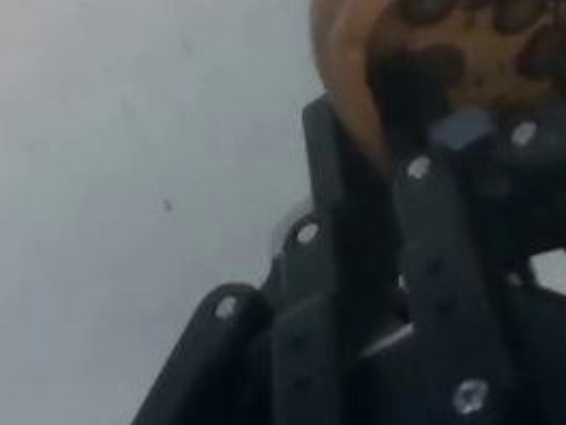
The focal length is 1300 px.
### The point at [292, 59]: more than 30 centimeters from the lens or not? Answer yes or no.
Yes.

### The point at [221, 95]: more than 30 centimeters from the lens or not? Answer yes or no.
Yes.

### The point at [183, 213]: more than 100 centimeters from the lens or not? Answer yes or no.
No.

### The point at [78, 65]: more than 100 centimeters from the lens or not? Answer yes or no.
No.

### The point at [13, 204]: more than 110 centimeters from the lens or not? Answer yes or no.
No.

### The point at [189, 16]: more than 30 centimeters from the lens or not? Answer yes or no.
Yes.

